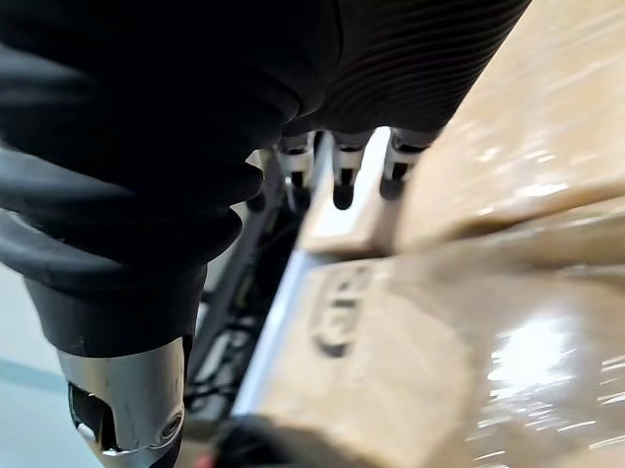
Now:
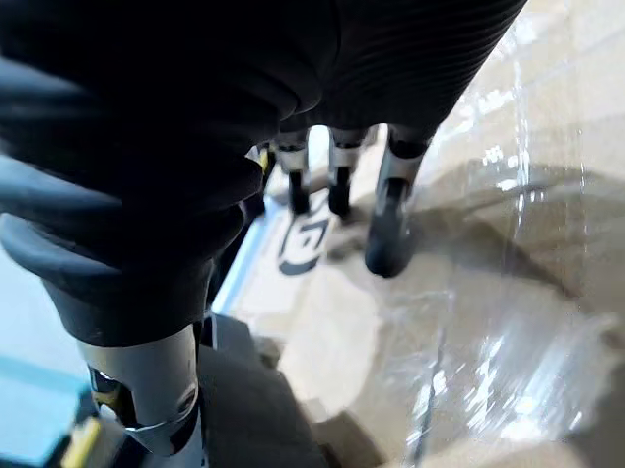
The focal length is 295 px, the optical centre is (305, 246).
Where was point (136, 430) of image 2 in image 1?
on the gripper
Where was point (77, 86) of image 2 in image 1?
on the gripper
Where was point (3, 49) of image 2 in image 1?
on the gripper
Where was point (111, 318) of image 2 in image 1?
on the gripper
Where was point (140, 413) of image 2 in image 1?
on the gripper
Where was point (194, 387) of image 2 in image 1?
on the gripper
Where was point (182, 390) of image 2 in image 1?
on the gripper
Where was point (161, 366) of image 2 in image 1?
on the gripper
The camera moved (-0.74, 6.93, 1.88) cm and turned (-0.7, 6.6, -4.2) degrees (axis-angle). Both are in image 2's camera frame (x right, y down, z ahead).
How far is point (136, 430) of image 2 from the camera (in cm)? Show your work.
Same point in image 1: it moves with the camera, so can't triangulate
Depth by eye ≈ 7.9 cm
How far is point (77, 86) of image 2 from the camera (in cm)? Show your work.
Same point in image 1: it moves with the camera, so can't triangulate
Depth by eye ≈ 3.6 cm
